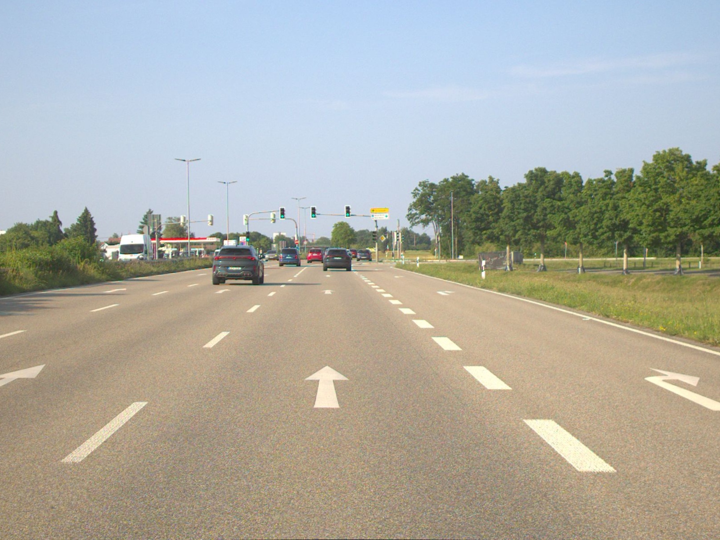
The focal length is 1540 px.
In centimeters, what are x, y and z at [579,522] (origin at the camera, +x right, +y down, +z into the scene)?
(123, 140, 863)

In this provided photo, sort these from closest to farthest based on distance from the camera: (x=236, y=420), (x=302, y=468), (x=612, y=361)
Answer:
1. (x=302, y=468)
2. (x=236, y=420)
3. (x=612, y=361)

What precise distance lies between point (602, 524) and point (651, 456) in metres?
2.89

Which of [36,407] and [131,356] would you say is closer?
[36,407]

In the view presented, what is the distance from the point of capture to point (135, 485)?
9.83 meters

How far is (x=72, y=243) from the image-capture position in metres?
65.6

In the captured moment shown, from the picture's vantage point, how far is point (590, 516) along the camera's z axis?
884 centimetres

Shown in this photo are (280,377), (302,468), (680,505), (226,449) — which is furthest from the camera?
(280,377)

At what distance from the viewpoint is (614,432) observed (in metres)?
12.7

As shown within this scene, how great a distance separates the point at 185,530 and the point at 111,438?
3977 millimetres

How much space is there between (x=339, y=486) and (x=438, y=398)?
6.04 metres

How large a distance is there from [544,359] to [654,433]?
307 inches

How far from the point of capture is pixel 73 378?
17332 mm

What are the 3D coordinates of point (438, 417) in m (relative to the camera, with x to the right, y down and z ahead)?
(0.70, 1.31, 13.82)

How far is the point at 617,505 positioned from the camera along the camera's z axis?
29.8 feet

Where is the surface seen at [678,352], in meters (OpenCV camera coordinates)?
(4.65, 1.19, 22.52)

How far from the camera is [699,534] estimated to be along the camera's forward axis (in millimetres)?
8299

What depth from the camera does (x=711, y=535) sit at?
323 inches

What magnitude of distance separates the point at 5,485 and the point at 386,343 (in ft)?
47.3

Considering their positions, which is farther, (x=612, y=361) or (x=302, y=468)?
(x=612, y=361)

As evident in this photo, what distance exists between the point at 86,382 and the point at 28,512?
8135 millimetres

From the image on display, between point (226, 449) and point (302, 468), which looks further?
point (226, 449)

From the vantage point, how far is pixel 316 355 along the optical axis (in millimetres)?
21176
